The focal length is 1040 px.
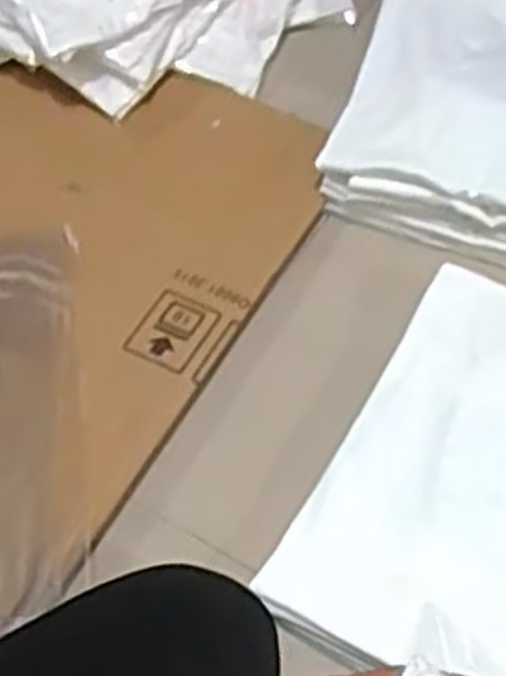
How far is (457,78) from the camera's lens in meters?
0.949

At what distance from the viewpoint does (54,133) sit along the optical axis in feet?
3.440

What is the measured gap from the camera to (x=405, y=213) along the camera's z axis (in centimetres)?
94.6

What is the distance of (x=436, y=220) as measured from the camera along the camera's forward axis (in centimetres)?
93.8

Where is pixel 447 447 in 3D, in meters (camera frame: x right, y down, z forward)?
(0.156, 0.088, 0.815)

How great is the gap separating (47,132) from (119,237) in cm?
15.8

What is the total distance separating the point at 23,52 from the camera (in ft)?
3.363

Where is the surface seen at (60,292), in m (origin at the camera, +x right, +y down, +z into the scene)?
(-0.166, -0.037, 0.940)

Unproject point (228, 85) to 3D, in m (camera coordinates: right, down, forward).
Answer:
(-0.021, -0.242, 1.054)

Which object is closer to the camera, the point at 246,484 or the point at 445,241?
the point at 246,484

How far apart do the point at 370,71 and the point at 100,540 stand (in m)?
0.495

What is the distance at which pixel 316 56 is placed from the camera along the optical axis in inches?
43.98

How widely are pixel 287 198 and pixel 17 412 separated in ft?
0.983

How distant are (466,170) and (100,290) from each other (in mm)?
334

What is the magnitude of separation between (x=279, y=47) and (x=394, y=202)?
254 millimetres

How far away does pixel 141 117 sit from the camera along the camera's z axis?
41.32 inches

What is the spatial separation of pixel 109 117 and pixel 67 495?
39.3 centimetres

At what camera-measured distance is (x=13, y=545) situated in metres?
0.830

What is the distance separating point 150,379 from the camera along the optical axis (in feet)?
2.928
